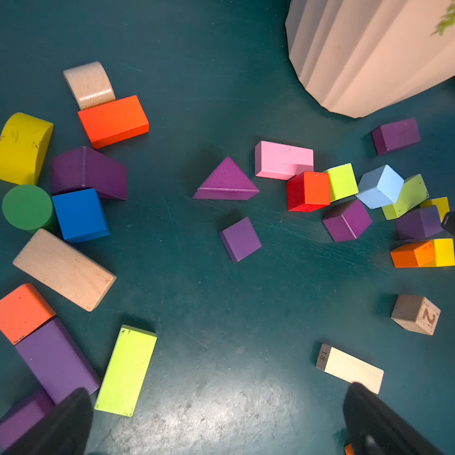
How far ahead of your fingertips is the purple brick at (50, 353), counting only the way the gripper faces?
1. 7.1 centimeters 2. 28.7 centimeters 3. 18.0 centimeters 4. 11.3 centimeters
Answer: 1.
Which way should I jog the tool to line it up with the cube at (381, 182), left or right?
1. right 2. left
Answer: 1.
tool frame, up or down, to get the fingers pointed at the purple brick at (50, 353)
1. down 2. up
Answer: 1.
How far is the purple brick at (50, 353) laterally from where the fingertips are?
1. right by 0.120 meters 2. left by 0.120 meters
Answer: 2.
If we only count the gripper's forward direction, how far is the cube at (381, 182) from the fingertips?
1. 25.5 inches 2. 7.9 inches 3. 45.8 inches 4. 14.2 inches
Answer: 2.
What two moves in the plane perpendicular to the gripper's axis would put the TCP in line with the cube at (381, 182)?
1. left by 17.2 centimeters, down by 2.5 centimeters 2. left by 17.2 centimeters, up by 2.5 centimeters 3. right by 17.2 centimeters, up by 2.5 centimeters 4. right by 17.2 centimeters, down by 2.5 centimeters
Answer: 3.
